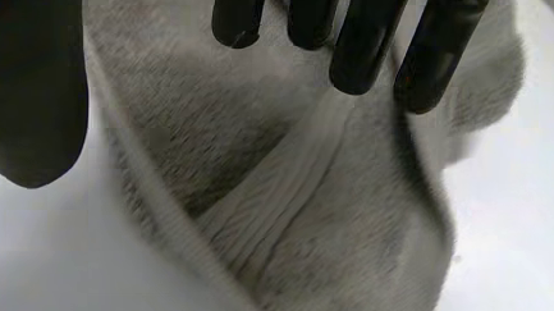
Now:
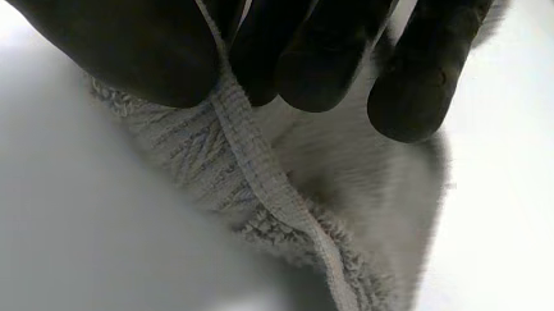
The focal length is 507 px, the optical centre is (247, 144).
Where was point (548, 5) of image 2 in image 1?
out of view
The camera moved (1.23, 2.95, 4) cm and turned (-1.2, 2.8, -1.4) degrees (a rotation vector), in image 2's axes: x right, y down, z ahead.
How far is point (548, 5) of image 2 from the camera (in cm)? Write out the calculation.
Match in image 1: out of view, so can't triangulate
Depth ≈ 56.6 cm
